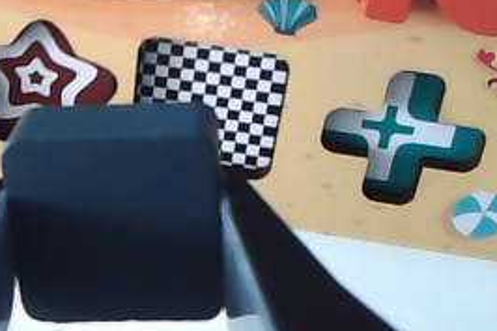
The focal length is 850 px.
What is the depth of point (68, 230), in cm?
11.2
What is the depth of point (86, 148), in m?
0.11
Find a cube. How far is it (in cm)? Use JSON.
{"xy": [114, 186], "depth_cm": 11.0}
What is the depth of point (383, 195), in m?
0.20
